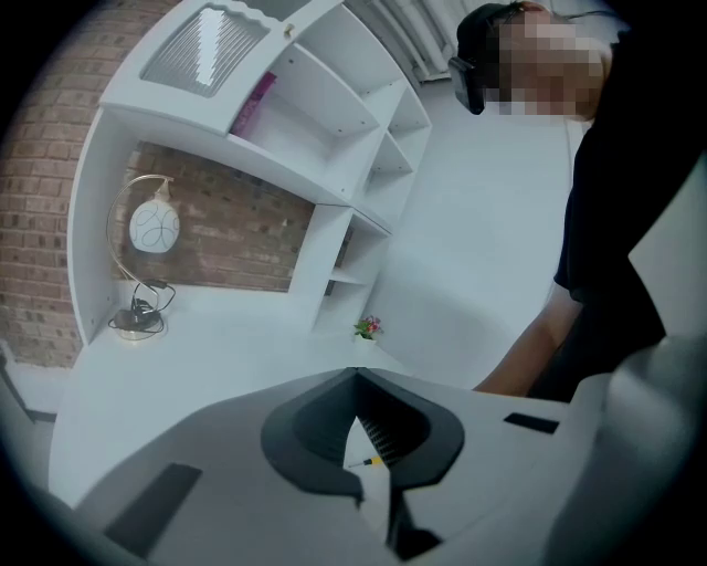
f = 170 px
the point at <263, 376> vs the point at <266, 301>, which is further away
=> The point at <266, 301>
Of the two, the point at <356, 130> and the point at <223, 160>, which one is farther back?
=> The point at <356, 130>
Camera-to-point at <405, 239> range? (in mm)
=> 907mm
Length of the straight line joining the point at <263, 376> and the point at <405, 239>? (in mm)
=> 904mm
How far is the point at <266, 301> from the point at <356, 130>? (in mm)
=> 809mm
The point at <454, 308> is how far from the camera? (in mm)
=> 720mm
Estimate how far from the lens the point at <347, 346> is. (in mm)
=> 667mm
